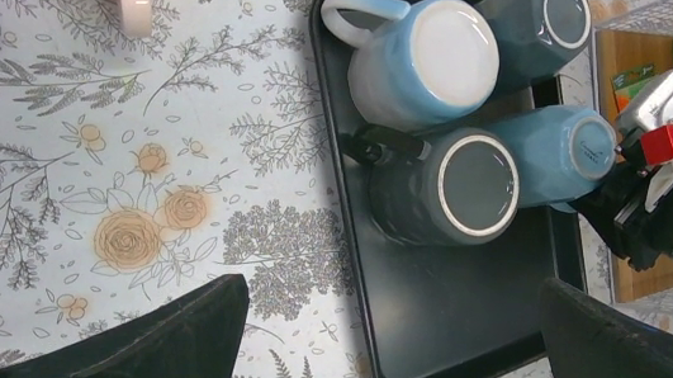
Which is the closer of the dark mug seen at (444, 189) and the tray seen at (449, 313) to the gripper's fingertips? the dark mug
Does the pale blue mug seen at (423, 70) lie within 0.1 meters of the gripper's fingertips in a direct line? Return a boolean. false
